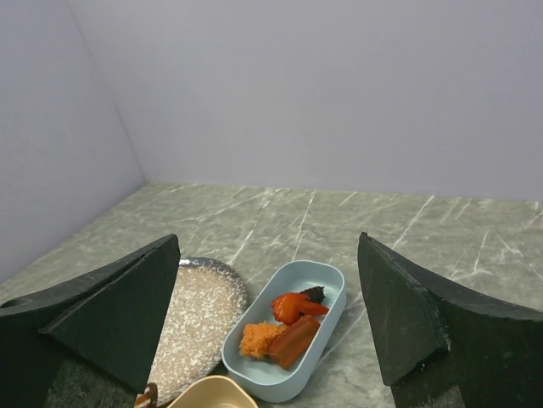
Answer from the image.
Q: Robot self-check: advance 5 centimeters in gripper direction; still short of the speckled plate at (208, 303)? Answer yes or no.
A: yes
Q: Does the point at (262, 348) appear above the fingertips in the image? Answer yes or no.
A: no
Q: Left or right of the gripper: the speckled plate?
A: left
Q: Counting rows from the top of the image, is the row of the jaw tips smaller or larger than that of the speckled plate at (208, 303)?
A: smaller
